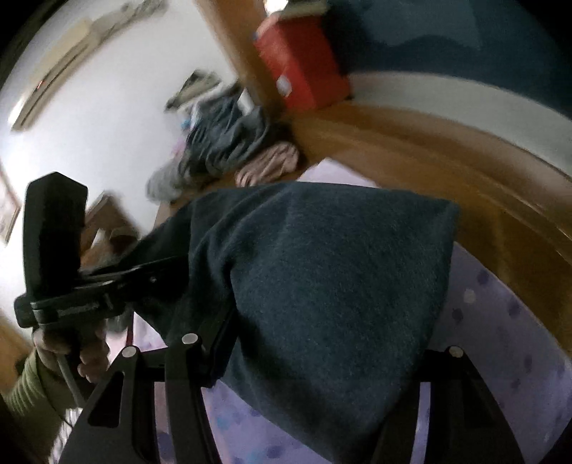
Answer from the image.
Operator: From the viewpoint of this shot, is the point at 298,247 under 0.036 m away?
Robot: no
Operator: depth check: the point at 202,218 vs the point at 340,301, which is farther
Robot: the point at 202,218
Operator: How far does the camera sit from the point at 271,282?
Robot: 0.086 m
Operator: Estimate the distance between the camera and the point at 311,259.
Robot: 0.081 m
